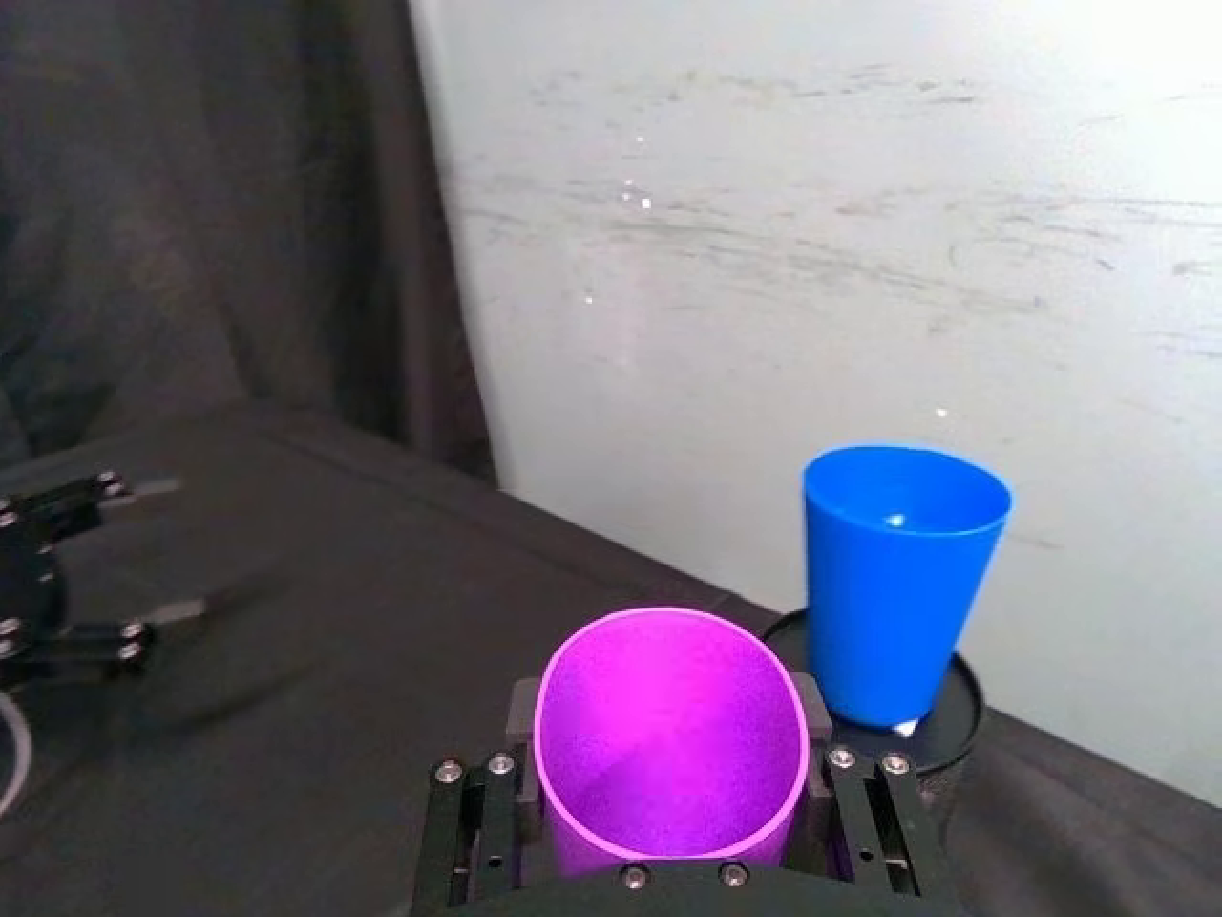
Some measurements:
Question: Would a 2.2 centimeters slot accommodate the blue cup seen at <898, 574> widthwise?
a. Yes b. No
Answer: b

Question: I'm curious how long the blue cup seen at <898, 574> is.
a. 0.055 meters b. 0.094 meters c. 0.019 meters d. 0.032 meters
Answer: b

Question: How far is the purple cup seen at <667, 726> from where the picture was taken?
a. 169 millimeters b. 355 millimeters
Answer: a

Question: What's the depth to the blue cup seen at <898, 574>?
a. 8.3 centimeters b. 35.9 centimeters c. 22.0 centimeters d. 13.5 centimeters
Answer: c

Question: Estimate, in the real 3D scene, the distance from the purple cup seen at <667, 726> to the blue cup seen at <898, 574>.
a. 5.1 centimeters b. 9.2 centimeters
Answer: b

